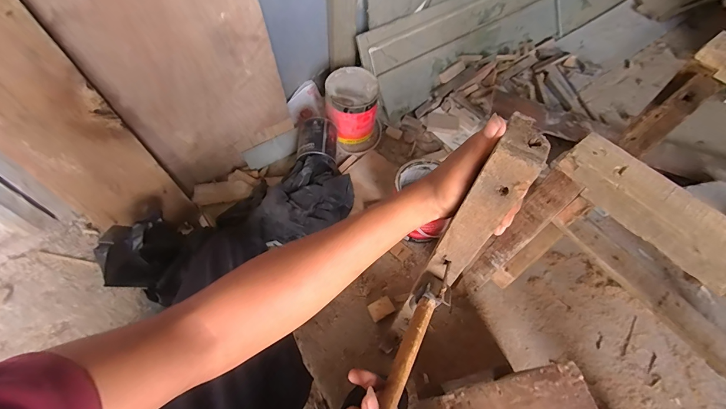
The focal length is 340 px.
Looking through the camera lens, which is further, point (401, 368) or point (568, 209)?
point (568, 209)

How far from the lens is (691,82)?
0.487m

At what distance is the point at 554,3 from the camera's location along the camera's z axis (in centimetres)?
128.2

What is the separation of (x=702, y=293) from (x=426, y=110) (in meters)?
0.851

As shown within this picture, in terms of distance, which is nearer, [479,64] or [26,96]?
[26,96]

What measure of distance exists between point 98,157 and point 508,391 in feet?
2.784

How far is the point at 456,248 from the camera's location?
35.6 cm

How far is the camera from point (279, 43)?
86.9 cm

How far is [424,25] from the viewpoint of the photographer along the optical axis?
41.73 inches

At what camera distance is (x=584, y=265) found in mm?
861

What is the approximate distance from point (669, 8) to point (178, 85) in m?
1.985

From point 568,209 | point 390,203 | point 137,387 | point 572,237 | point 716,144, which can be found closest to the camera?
point 137,387

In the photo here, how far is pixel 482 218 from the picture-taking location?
0.308m

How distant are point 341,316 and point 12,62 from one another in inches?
28.85

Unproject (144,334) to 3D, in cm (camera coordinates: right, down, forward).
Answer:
(-16.5, 9.8, 24.8)

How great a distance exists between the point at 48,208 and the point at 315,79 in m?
0.795

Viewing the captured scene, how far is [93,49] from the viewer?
59.7cm

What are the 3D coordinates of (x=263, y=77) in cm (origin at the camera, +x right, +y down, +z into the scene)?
(-25.0, -31.9, 84.6)

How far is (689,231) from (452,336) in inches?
21.12

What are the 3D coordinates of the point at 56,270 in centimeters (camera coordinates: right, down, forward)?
(-77.6, 16.6, 83.1)

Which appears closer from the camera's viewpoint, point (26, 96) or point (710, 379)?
point (26, 96)

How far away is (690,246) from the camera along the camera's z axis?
0.322m

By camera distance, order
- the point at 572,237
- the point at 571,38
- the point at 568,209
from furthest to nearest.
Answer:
the point at 571,38, the point at 572,237, the point at 568,209
